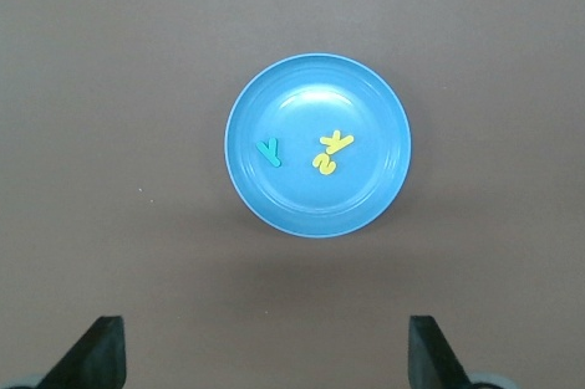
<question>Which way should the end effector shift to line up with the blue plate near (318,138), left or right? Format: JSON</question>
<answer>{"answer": "right"}</answer>
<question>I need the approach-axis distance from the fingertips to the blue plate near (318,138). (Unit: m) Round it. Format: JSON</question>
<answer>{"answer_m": 0.37}</answer>
